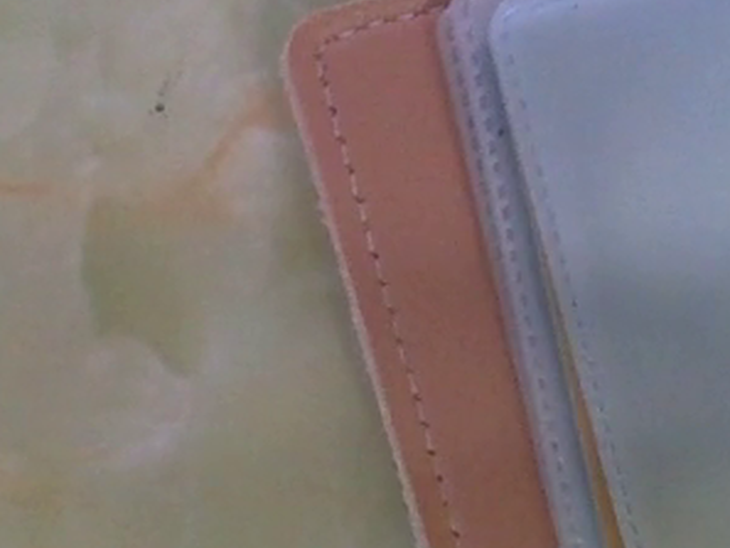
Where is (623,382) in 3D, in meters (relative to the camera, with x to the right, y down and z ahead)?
(0.025, 0.011, 0.097)

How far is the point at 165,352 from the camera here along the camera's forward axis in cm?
10.3

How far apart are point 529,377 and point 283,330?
0.026 meters

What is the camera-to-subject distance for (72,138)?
103mm

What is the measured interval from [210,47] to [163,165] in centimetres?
1.4

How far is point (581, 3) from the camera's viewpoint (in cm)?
9.5

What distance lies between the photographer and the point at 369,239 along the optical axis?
3.94 inches

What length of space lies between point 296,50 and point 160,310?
3.1cm

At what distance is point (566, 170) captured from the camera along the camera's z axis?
95mm

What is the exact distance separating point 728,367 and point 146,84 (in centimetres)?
6.6

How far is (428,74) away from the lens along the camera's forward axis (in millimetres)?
97

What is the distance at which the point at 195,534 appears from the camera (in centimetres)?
10.4

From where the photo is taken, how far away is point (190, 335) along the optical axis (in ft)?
0.339

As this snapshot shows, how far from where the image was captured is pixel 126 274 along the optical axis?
0.103 meters

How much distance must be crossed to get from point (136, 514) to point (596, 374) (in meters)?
0.051

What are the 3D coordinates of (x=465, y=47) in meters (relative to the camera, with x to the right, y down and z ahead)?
(0.010, -0.022, 0.096)

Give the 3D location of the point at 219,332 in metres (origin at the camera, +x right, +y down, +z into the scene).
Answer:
(-0.016, 0.006, 0.103)

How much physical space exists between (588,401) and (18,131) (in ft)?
0.217
